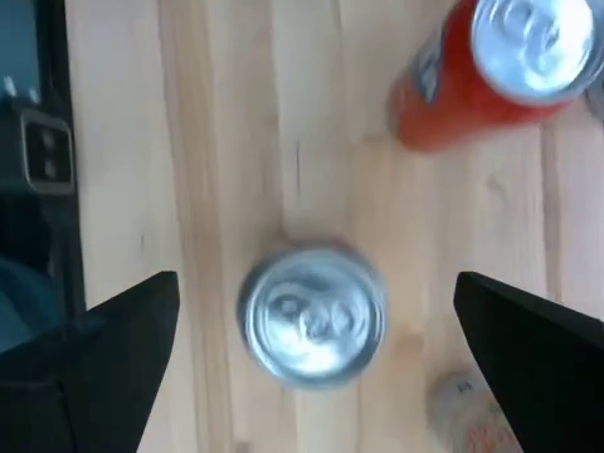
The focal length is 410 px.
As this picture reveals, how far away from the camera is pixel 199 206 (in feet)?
0.919

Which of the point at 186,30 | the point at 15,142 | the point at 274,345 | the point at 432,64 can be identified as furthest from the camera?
the point at 186,30

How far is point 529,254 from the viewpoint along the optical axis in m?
0.284

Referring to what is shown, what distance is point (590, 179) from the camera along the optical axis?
0.927 feet

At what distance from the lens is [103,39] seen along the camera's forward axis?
10.83 inches

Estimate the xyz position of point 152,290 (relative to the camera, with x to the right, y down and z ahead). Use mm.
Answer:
(-34, 14, 92)

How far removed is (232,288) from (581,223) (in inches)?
9.61

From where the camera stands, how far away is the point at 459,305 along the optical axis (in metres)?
0.108

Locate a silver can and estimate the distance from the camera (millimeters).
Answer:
[311, 313], 162 millimeters

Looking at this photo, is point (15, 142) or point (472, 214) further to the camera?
point (472, 214)

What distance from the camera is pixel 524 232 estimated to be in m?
0.283

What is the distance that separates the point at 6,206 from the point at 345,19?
0.267 metres

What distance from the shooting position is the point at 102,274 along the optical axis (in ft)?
0.920

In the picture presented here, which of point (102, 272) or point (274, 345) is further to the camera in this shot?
point (102, 272)

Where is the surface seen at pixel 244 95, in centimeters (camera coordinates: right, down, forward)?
(-3.9, -9.0, 27.8)

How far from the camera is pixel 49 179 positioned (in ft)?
0.801

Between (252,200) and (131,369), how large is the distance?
206mm

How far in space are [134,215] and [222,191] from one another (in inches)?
2.49
